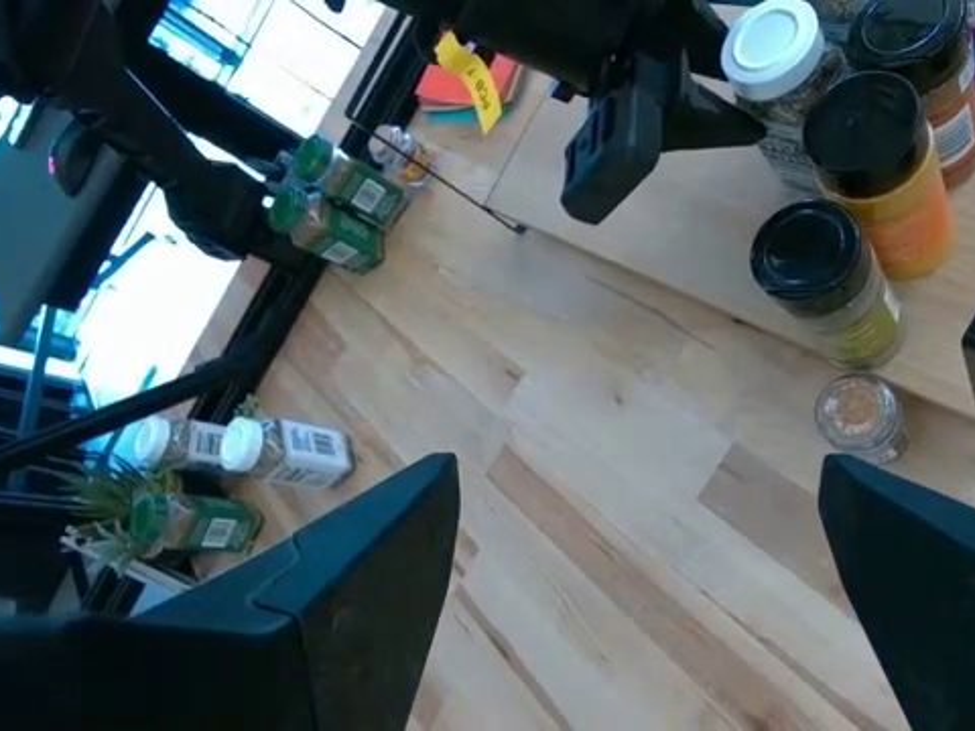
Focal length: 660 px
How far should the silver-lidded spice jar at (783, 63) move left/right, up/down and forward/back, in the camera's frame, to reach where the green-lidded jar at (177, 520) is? left by 46.6cm, down by 27.7cm, forward by 32.1cm
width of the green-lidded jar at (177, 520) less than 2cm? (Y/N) N
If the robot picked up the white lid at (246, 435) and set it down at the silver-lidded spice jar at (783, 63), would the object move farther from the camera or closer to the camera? closer
